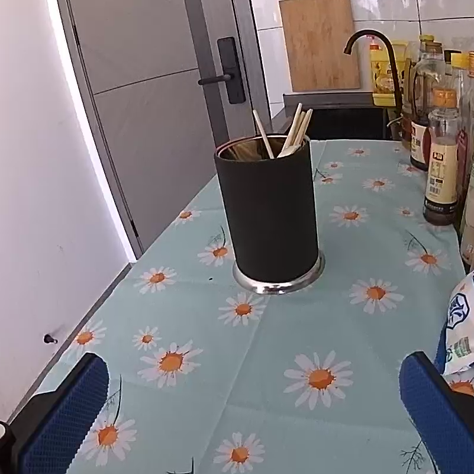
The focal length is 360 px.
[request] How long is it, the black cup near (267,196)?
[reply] 18.2 centimetres.
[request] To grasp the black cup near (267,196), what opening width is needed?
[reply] 9.9 centimetres.
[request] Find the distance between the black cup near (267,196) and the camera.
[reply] 37.3 centimetres.
